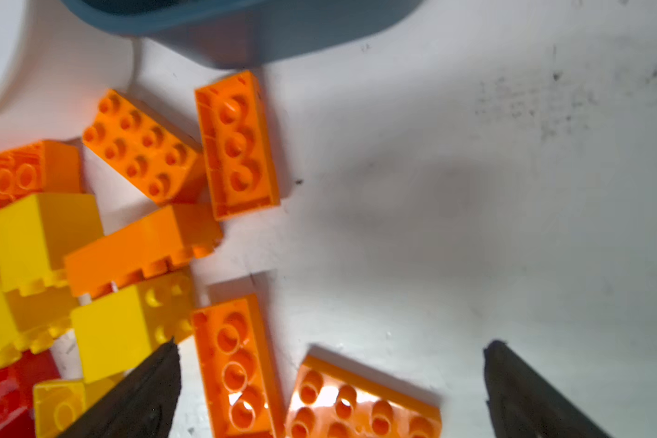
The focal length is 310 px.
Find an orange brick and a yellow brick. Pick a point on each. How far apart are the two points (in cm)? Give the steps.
Orange brick: pixel (243, 180), depth: about 15.6 cm
Yellow brick: pixel (48, 225), depth: about 15.7 cm
Difference in the image plane: about 10.1 cm
Depth difference = 15.7 - 15.6 = 0.1 cm
Straight-line distance = sqrt(difference in the image plane^2 + depth difference^2) = sqrt(10.1^2 + 0.1^2) = 10.1 cm
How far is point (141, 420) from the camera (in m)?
0.078
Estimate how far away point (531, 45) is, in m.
0.138
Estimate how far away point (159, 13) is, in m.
0.101
